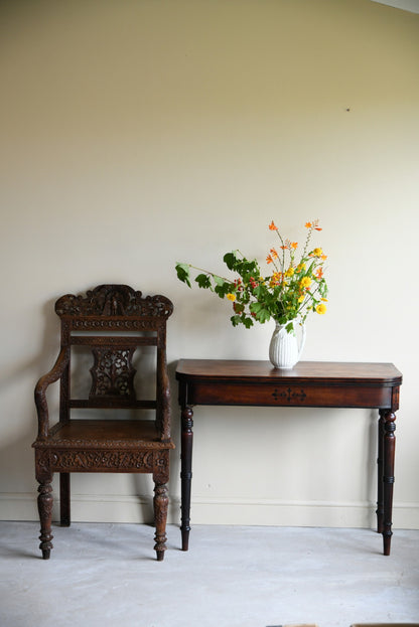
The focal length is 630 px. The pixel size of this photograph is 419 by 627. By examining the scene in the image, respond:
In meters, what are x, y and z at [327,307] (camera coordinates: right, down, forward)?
(0.59, -0.03, 3.13)

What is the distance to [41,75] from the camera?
10.2 feet

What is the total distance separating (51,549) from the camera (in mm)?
2770

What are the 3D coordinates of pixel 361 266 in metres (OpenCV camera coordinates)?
(0.75, -0.23, 3.11)

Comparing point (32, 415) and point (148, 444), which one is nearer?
point (148, 444)

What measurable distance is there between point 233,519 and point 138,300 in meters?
1.18

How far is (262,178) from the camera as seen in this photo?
3.12 metres

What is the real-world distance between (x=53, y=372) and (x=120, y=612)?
1093 mm

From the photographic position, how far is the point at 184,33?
3102 millimetres

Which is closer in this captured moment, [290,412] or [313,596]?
[313,596]

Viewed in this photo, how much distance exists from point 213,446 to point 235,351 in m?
0.49

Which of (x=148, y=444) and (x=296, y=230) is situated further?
(x=296, y=230)

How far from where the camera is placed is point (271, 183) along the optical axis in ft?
10.2

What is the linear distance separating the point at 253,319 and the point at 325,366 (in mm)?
431

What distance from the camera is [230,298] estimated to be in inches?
111

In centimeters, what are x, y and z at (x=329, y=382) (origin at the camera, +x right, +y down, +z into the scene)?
(51, 30, 270)

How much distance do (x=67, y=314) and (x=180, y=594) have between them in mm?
1383

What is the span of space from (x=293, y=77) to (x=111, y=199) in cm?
107

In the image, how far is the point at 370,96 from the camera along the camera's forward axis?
308 centimetres

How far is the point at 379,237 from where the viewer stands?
122 inches

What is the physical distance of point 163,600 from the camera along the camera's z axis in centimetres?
237
